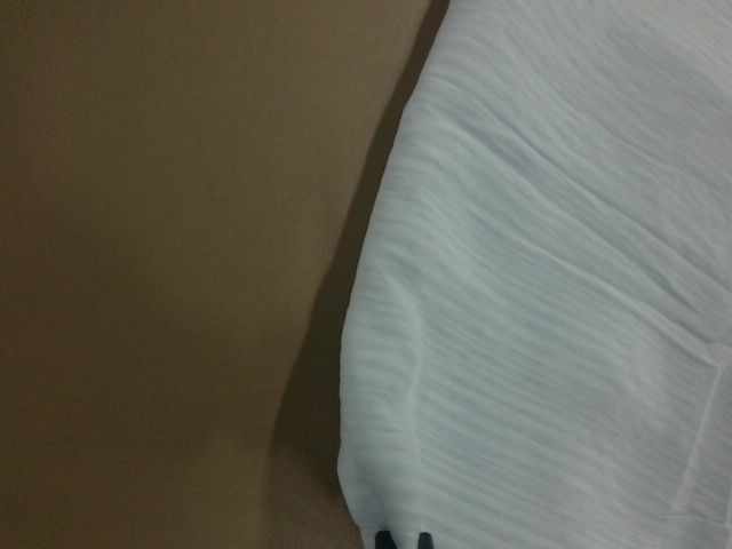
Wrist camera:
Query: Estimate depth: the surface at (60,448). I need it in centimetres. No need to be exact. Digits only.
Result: 15
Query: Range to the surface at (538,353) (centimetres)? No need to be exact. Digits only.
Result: 19
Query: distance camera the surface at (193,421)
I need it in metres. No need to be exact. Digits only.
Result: 0.16
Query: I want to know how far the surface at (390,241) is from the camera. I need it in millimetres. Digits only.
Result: 172
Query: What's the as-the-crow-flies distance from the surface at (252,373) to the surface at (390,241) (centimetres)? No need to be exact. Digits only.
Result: 6
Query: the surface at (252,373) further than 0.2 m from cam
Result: no
